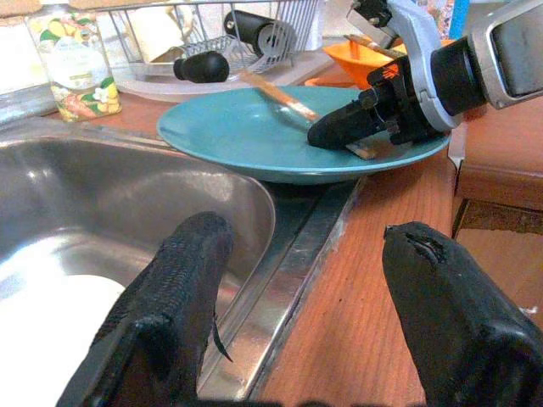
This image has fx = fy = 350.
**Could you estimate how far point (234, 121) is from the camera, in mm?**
I'd estimate 345 mm.

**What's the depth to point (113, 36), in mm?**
Somewhere near 577 mm.

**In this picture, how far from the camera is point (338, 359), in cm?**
Depth: 14.0 cm.

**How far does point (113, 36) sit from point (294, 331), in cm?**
approx 61.4 cm

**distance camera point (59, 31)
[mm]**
Somewhere near 390 mm.

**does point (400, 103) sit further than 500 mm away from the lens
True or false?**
False

